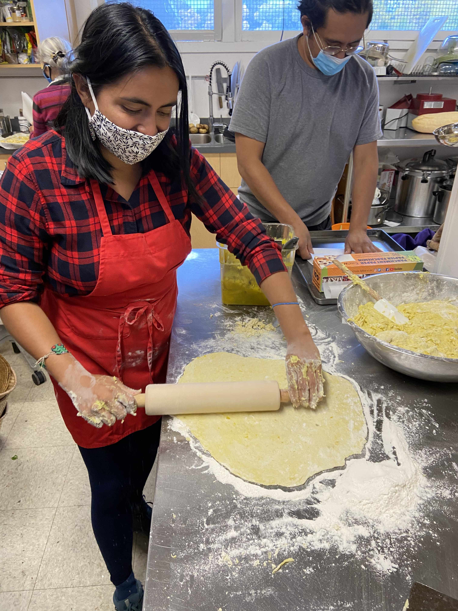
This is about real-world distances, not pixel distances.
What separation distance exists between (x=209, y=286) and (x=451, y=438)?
3.01 feet

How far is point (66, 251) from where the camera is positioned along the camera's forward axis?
1.00 metres

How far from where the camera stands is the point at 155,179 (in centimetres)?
110

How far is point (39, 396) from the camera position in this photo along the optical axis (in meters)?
2.40

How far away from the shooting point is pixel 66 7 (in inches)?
133

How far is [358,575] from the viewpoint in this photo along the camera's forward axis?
0.67 meters

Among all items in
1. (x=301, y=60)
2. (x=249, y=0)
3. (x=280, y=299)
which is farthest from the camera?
(x=249, y=0)

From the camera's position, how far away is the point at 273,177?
1865 millimetres

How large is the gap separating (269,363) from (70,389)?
1.70ft

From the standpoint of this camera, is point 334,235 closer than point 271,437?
No

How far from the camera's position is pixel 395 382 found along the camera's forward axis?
1.08 metres

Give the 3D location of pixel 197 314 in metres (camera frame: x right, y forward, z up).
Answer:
(-0.10, 1.36, -0.03)

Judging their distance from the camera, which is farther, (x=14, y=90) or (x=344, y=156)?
(x=14, y=90)

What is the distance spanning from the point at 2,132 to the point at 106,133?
10.9ft

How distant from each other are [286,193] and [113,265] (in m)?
1.11

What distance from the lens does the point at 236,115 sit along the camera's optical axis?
5.67 ft

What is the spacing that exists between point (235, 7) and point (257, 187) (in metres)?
2.65

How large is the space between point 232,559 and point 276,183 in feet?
5.09

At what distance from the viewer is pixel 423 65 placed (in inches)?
136

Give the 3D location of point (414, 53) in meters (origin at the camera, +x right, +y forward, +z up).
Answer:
(1.55, 3.42, 2.10)

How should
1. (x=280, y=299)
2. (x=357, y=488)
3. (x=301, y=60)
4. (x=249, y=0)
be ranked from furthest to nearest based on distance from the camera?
(x=249, y=0), (x=301, y=60), (x=280, y=299), (x=357, y=488)

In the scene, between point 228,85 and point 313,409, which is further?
point 228,85

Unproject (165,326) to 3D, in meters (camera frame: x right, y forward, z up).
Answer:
(-0.19, 1.22, -0.06)
